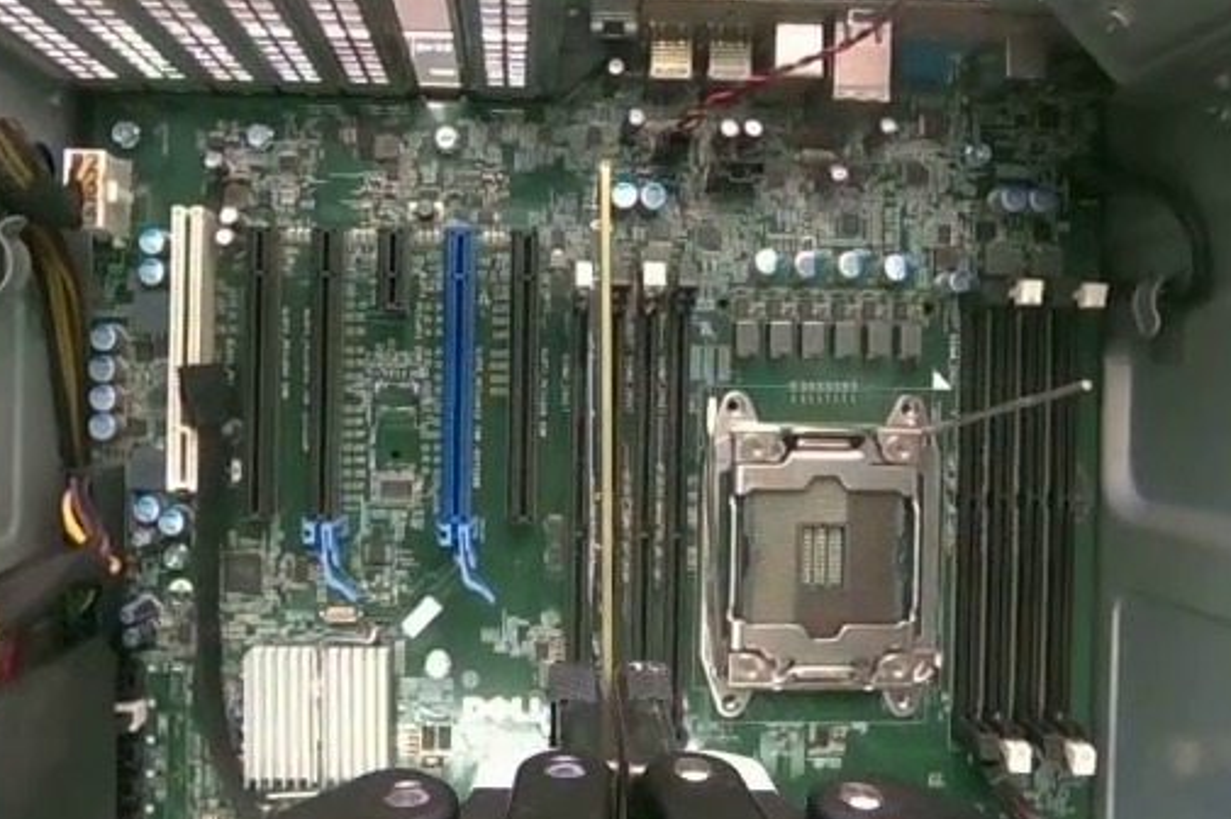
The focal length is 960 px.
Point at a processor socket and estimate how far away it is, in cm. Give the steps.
Location: (820, 513)
Endpoints: (820, 425), (820, 691)
Size in pixels = 691 - 425 = 266 px
Real size ≈ 8.4 cm
Distance = focal length × real size / size in pixels = 960 × 8.4 / 266 = 30.3 cm
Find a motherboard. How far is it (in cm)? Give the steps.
Location: (554, 403)
Endpoints: (126, 468), (1093, 441)
Size in pixels = √((1093 - 126)² + (468 - 441)²) = 967 px
Real size ≈ 30.8 cm
Distance = focal length × real size / size in pixels = 960 × 30.8 / 967 = 30.6 cm
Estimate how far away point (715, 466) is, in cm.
30.3
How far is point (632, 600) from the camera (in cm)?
30.3
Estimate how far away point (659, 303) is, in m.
0.299
